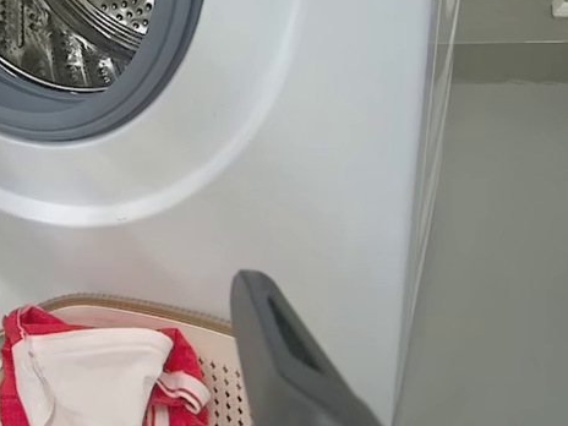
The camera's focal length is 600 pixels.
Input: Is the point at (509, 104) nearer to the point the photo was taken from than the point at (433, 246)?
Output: no
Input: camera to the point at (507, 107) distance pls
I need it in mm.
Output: 1176
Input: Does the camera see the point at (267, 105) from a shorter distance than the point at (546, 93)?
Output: yes
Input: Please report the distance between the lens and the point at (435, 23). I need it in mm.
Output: 394
